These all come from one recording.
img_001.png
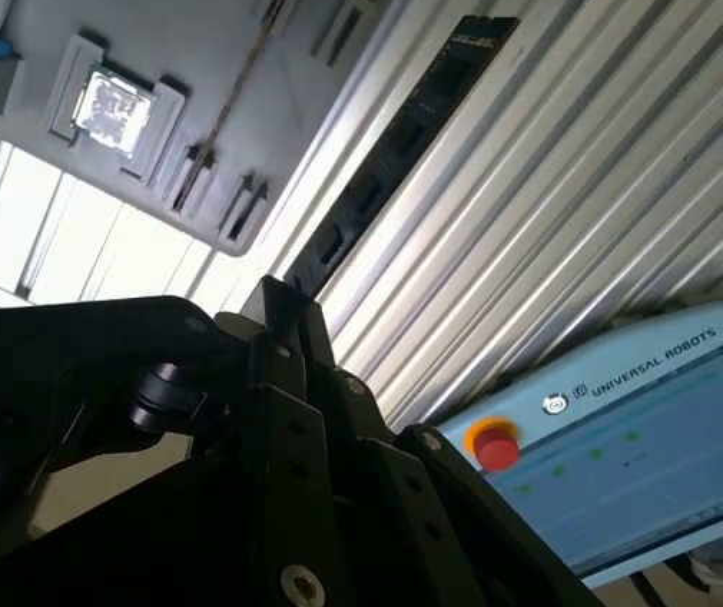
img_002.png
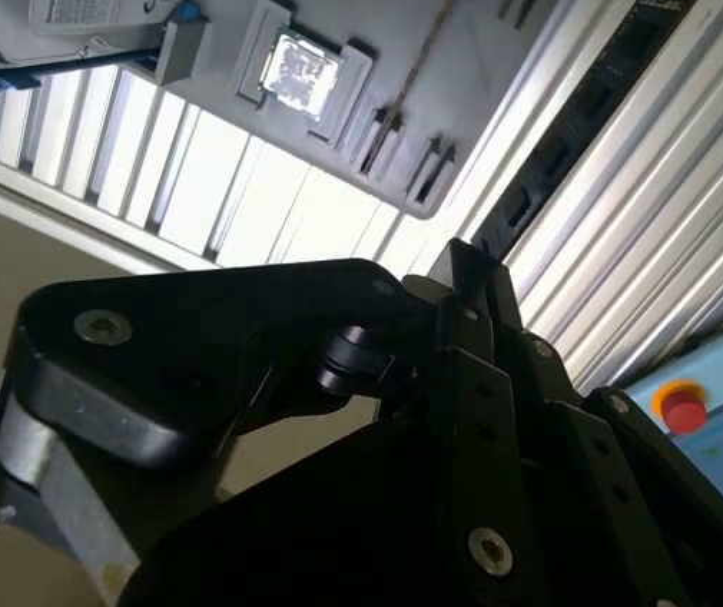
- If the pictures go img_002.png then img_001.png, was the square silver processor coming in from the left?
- no
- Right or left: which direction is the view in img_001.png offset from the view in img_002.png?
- right
